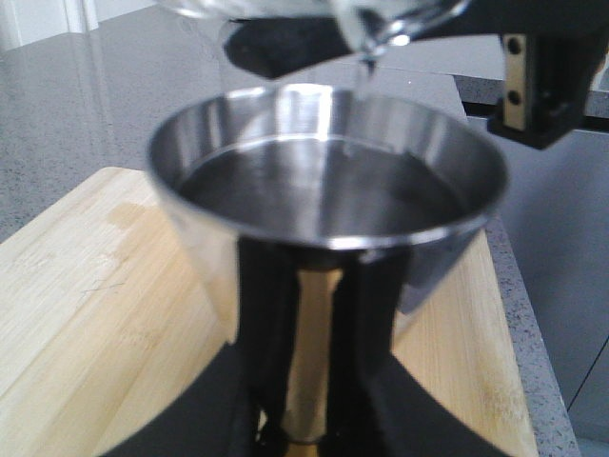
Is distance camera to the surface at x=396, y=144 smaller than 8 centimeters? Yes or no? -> No
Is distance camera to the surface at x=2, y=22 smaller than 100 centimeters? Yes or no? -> Yes
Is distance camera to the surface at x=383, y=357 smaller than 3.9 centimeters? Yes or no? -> No
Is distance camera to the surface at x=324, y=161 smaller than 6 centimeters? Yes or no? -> No
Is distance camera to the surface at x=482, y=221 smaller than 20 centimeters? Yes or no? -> Yes
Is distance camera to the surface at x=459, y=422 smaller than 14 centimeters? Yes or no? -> Yes
